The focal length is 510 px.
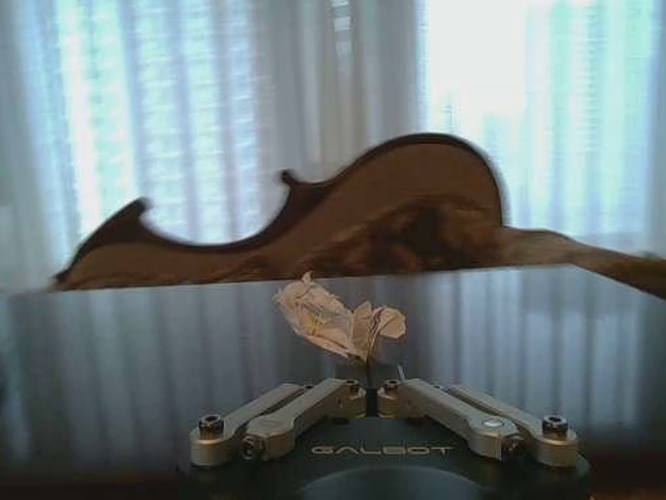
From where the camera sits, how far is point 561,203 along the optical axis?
197.1cm

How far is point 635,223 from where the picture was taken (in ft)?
6.50

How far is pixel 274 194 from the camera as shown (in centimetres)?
193.0

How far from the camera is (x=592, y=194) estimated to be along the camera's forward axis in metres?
1.97

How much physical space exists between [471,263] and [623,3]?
3.877 feet

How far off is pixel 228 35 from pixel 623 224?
5.488 feet

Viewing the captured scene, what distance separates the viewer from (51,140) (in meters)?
1.95

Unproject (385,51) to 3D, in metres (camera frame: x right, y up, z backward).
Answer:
(0.192, 0.724, -1.866)

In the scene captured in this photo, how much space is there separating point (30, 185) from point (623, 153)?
2279 millimetres

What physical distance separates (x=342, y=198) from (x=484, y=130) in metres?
0.61

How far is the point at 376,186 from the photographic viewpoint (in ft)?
5.99

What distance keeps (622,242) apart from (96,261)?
79.03 inches

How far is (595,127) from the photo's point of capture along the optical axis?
191.9cm

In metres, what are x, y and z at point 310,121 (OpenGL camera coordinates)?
(-0.081, 0.478, -1.904)

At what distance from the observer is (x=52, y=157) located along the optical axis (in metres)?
1.96

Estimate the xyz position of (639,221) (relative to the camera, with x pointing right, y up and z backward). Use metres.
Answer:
(1.202, 0.110, -1.977)

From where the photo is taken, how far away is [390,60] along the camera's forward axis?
6.134ft

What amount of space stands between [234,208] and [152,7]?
787mm
